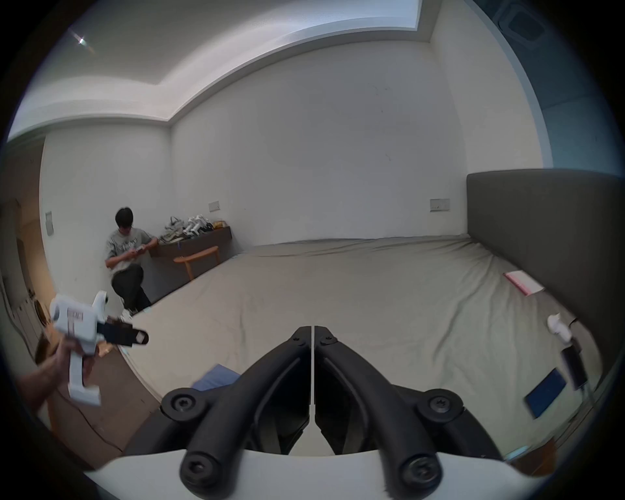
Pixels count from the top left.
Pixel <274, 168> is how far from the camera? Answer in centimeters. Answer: 151.1
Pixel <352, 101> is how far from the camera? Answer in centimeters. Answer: 114.1
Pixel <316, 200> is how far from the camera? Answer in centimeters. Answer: 149.2
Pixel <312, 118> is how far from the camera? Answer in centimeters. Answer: 128.0
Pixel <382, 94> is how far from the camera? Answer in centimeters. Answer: 104.8
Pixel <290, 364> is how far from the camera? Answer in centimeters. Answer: 7.2
